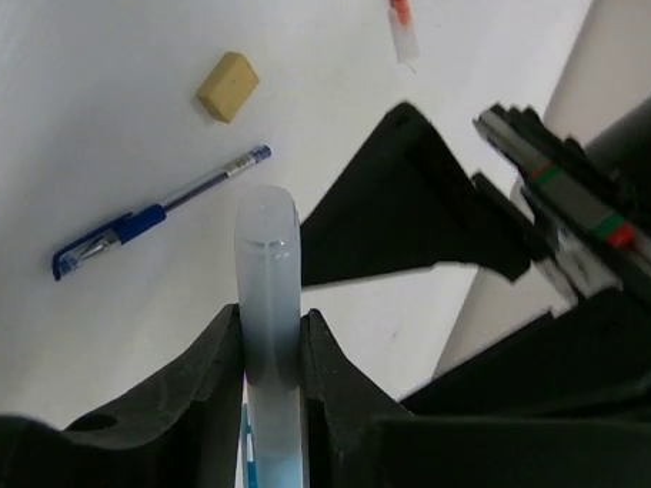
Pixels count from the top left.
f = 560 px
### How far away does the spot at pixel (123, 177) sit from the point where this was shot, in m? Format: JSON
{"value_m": 0.278}

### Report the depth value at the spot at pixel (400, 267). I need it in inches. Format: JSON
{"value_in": 8.4}

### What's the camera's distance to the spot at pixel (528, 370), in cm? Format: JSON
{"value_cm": 12.6}

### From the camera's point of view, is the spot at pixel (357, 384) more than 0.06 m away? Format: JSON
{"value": true}

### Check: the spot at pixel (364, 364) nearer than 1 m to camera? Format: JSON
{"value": true}

